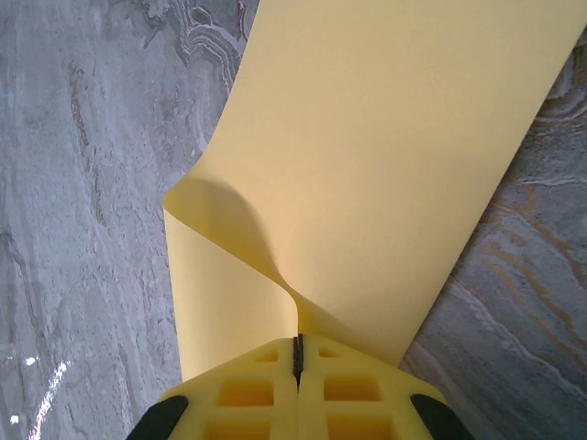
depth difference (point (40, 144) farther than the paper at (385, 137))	160 millimetres
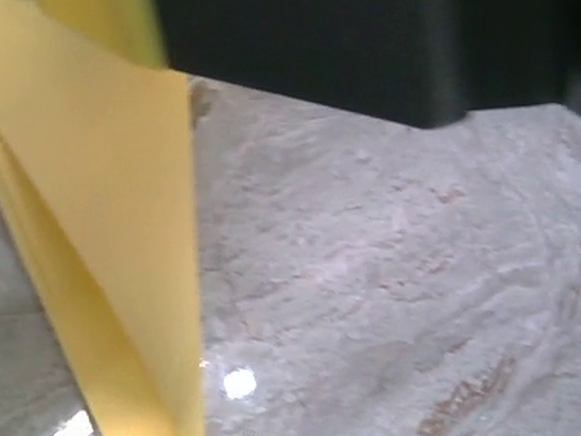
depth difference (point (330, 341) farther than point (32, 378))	45 millimetres
